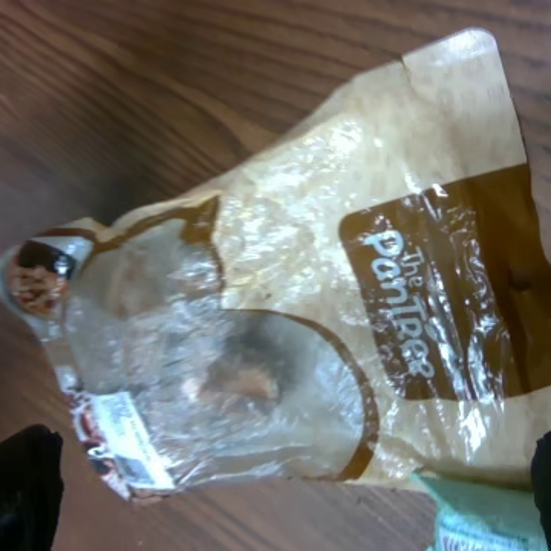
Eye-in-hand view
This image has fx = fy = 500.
> Based on this wrist cam shot, is the green packet at x=485, y=513 left of where the TCP is now?
no
> Is the white barcode label at x=141, y=466 to your left, gripper-wise?
yes
> How deep is the green packet at x=485, y=513 relative to the fingertips, in the gripper's pointing direction? (in centimetres)
4.0 cm
> From this vantage point, how far off is the printed snack bag at x=308, y=326? (in centimetres)
18.1 cm
> Which way, up or down in the wrist camera picture, should the jaws move so they point straight at the green packet at x=485, y=513?
down
> How far is the white barcode label at x=141, y=466 in front of your fingers, counting only the gripper's forward direction? (in centimetres)
8.8 cm
